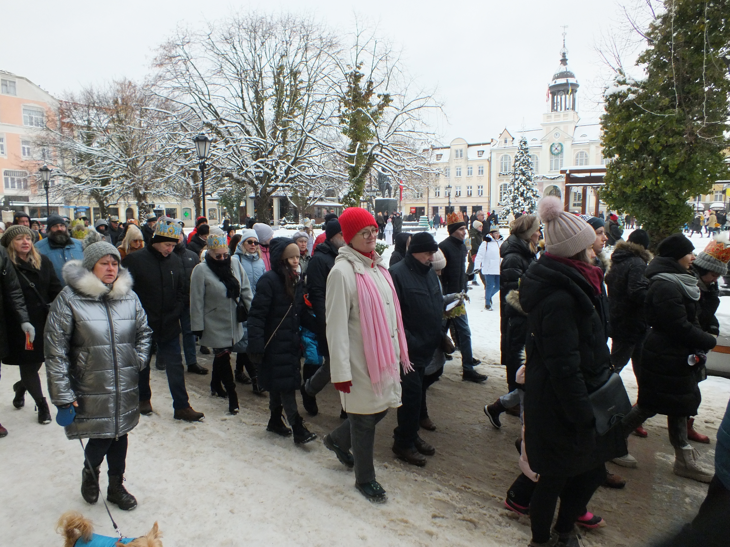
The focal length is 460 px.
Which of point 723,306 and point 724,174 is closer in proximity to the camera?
point 723,306

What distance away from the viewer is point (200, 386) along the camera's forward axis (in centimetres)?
604

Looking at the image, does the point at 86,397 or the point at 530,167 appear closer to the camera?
the point at 86,397

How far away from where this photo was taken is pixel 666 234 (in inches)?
490

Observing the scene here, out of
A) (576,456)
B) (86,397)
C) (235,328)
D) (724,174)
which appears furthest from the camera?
(724,174)

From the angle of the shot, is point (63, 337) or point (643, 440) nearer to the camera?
point (63, 337)

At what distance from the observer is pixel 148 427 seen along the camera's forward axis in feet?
15.3

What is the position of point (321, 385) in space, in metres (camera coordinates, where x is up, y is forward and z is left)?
(-1.18, 4.84, 0.46)

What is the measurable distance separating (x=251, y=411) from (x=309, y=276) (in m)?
1.74

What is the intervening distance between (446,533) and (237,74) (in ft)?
78.4

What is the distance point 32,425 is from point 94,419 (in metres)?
2.32

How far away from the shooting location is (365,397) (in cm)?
330

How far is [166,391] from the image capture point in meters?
5.76

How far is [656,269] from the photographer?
368 cm

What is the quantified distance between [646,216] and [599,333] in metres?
11.7

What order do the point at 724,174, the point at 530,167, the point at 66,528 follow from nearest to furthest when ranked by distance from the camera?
the point at 66,528 < the point at 724,174 < the point at 530,167

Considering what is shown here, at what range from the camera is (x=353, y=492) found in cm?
355

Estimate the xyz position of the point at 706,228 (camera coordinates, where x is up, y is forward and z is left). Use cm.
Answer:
(284, 2936, -2172)

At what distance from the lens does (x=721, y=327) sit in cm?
566

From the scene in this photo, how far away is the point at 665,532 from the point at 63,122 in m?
46.0

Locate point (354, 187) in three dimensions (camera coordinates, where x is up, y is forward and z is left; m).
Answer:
(3.83, 20.41, 0.46)

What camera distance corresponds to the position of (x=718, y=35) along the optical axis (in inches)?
396

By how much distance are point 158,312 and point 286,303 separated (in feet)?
4.59
